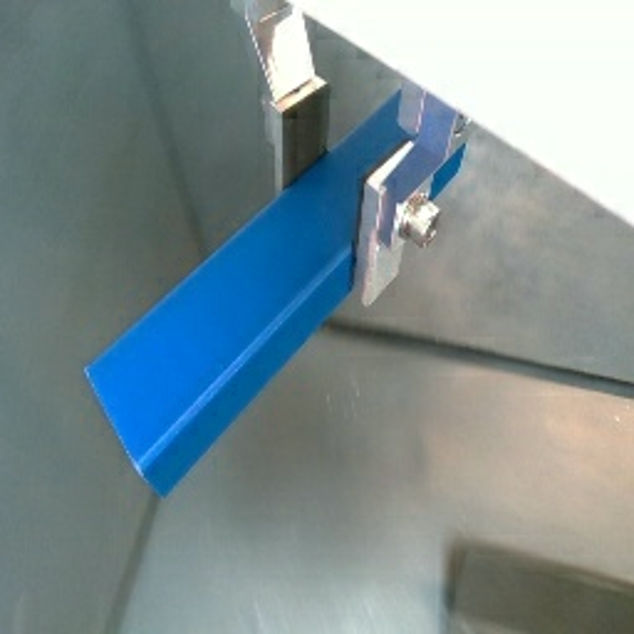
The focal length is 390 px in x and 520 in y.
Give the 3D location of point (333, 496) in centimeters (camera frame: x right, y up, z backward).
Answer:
(1.7, -9.5, -27.8)

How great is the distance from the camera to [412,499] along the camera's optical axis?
0.910ft

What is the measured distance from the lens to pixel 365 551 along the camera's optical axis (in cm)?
26.4

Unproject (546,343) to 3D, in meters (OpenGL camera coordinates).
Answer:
(0.189, -0.014, -0.307)

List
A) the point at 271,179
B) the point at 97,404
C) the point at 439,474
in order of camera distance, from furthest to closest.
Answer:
the point at 271,179 → the point at 439,474 → the point at 97,404

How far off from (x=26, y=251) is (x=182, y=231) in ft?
0.369

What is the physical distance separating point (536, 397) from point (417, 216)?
25.2cm

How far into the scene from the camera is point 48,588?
0.218 meters

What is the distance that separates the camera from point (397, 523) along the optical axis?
0.888 feet

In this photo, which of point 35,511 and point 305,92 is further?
point 35,511

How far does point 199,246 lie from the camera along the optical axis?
0.332 m

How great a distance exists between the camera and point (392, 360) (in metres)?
0.322

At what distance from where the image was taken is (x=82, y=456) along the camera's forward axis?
0.240m

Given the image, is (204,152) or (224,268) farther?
(204,152)

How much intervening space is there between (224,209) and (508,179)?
0.739 ft

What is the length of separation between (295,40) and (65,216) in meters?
0.197

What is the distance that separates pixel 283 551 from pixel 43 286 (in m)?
0.200

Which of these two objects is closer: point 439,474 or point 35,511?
point 35,511

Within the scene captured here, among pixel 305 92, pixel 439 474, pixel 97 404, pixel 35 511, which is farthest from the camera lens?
pixel 439 474

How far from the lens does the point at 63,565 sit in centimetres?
22.5

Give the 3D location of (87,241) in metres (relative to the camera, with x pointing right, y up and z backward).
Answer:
(-0.150, 0.040, -0.260)

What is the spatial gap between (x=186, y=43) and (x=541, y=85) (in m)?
0.312

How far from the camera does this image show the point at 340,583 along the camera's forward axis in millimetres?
256
